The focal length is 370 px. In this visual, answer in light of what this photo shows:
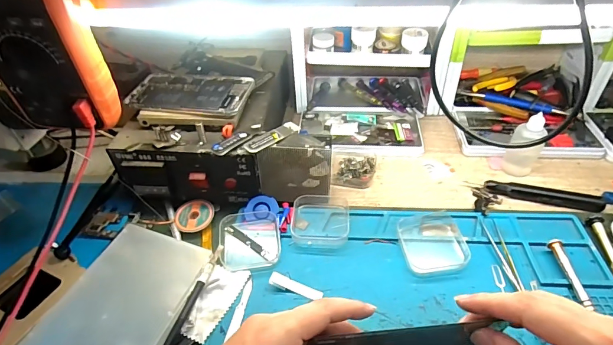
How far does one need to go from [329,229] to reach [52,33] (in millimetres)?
301

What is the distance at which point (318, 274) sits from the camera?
370 millimetres

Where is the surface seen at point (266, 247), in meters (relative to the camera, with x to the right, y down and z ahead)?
(-0.042, 0.079, 0.391)

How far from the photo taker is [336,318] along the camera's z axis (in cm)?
26.1

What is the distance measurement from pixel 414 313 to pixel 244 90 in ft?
0.953

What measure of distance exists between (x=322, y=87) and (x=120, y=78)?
31.5 cm

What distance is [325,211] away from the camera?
431 millimetres

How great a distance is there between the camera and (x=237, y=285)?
36.4cm

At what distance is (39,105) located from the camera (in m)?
0.328

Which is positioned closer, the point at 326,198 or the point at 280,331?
the point at 280,331

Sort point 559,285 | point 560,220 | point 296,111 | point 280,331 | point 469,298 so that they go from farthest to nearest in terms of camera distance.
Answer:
point 296,111, point 560,220, point 559,285, point 469,298, point 280,331

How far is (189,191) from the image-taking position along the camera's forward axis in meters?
0.428

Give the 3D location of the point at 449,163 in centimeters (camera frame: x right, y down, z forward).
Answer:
(18.9, -1.1, 49.3)

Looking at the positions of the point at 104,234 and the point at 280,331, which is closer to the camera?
the point at 280,331

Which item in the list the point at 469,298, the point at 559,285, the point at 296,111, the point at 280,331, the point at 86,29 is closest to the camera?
the point at 280,331

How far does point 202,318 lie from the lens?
1.123 ft

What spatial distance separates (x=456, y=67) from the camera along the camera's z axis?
20.42 inches

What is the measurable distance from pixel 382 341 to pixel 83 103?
324 millimetres

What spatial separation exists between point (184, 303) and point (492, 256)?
30.4 centimetres

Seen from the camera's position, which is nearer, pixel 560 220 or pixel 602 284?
pixel 602 284

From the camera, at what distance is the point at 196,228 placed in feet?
1.360

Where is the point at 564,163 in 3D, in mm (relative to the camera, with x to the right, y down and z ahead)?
(335, -11, 484)

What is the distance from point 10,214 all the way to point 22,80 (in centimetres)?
21.7
